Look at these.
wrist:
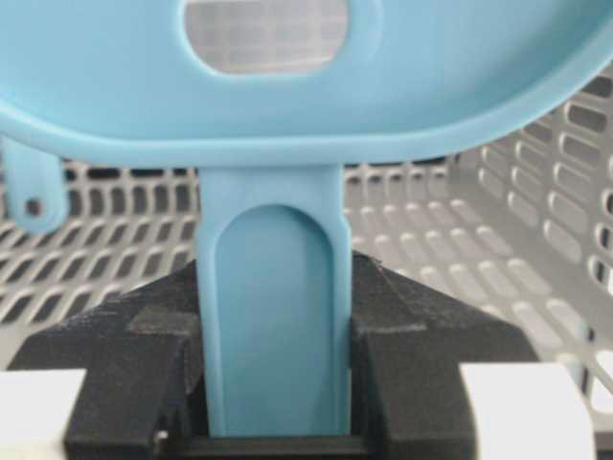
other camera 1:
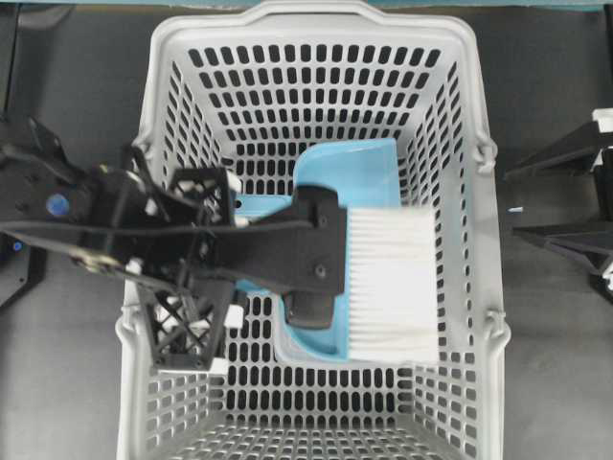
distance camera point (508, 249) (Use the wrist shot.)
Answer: I'd estimate 34.8 centimetres.
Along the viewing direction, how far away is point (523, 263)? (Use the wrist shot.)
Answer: Maybe 33.3 centimetres.
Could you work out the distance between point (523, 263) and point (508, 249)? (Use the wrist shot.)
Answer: 1.7 centimetres or so.
